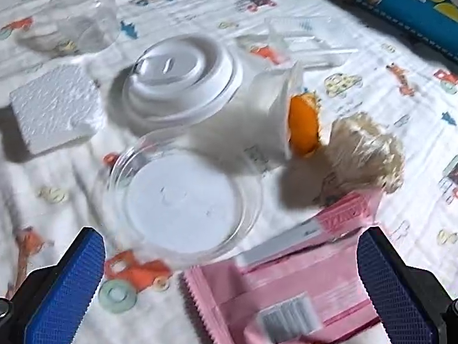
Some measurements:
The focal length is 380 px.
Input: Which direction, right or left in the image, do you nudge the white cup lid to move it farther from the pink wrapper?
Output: left
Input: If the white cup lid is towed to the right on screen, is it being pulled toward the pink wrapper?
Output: yes
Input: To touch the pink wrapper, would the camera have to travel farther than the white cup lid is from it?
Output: no
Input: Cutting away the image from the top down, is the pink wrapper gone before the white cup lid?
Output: no
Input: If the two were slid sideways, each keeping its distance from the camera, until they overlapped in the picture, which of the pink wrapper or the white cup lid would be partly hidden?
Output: the white cup lid
